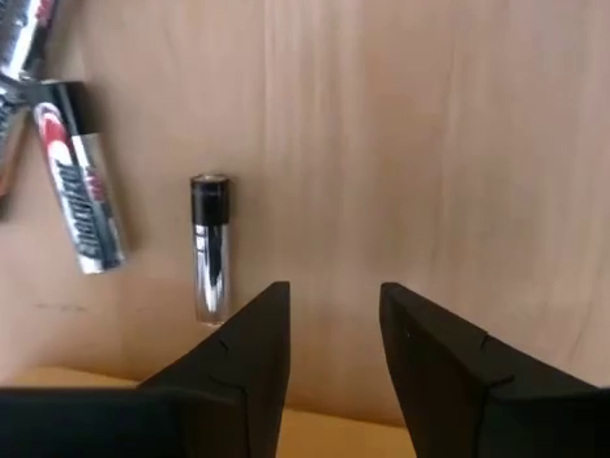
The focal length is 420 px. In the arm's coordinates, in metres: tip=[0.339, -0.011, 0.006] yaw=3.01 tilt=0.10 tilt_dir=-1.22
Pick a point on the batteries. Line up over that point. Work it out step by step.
Batteries: pixel (78, 184)
Spot straight below the gripper: (343, 285)
Offset right in the picture ≈ -0.068 m
Offset up in the picture ≈ 0.030 m
Picture right, in the arm's axes = (cos(yaw), sin(yaw)) = (cos(3.01), sin(3.01)) = (-0.991, 0.131)
Picture up, in the arm's axes = (-sin(yaw), cos(yaw)) = (-0.131, -0.991)
Move = offset right × picture right + offset up × picture up = -0.068 × (-0.991, 0.131) + 0.030 × (-0.131, -0.991) = (0.063, -0.039) m
New position = tip + move = (0.339, -0.011) + (0.063, -0.039) = (0.402, -0.050) m
Distance to move = √(0.063² + (-0.039)²) = 0.074 m
Lined up to begin with (within 0.02 m)? 0.074 ≥ 0.02, so no
